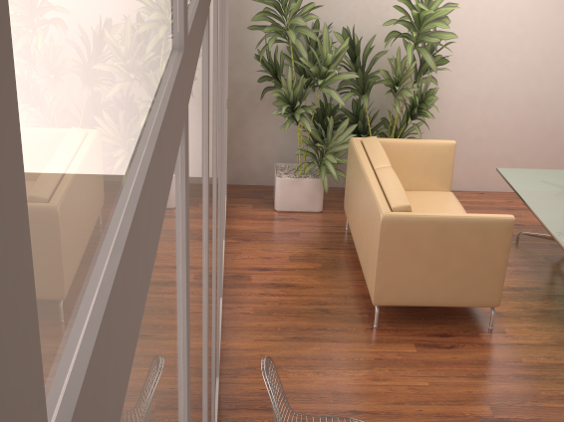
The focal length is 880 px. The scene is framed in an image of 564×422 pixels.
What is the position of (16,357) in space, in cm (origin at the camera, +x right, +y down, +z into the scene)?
(-9, 5, 29)

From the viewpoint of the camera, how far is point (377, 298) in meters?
5.72

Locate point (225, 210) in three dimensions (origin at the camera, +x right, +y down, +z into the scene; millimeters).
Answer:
(-471, 0, 7403)

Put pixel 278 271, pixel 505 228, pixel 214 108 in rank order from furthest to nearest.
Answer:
pixel 278 271
pixel 505 228
pixel 214 108

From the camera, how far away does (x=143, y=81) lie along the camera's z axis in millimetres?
758

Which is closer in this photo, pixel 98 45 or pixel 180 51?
pixel 98 45

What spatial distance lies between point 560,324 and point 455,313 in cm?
71

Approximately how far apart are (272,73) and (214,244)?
4.26m

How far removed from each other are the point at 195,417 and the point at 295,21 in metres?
5.53

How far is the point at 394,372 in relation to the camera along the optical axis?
5.25 m

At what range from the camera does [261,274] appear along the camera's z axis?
21.4ft

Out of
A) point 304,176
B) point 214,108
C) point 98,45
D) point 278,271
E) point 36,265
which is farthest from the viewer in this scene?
point 304,176

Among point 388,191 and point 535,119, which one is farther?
point 535,119

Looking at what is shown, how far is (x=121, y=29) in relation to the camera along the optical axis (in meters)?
0.61

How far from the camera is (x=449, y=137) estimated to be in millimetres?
8349

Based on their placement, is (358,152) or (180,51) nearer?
(180,51)

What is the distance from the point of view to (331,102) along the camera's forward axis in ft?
26.8

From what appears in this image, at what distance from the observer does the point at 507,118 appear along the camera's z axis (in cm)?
831

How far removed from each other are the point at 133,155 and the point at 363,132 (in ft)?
23.9

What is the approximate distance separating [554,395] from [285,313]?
184 cm

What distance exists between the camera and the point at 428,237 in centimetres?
558

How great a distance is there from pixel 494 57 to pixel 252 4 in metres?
2.22

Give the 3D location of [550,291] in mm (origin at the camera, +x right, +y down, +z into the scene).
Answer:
(1983, 592, 6453)
